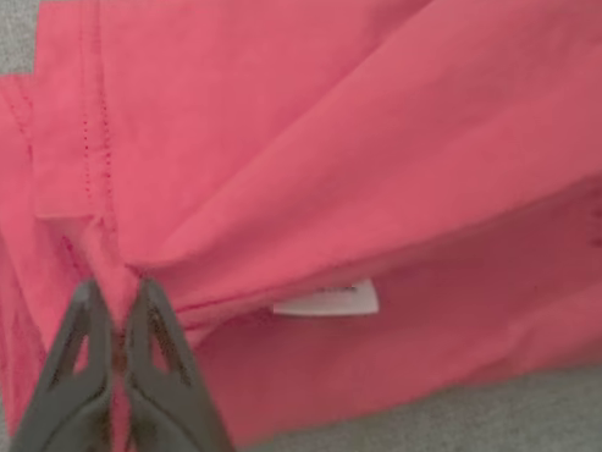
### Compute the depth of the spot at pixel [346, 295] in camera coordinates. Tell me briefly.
14.2 cm or so.

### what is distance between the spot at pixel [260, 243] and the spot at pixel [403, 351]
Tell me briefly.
Approximately 4.8 cm.

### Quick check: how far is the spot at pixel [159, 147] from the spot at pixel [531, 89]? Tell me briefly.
roughly 8.7 cm

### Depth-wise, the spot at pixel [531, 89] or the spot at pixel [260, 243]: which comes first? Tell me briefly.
It's the spot at pixel [260, 243].

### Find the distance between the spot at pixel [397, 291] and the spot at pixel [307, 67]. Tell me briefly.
The distance is about 6.2 cm.

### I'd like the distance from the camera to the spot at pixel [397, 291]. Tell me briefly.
Around 15.8 cm.

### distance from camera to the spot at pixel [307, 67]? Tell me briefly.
16.6 cm from the camera.

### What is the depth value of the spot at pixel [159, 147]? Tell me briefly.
The camera is 14.1 cm from the spot at pixel [159, 147].

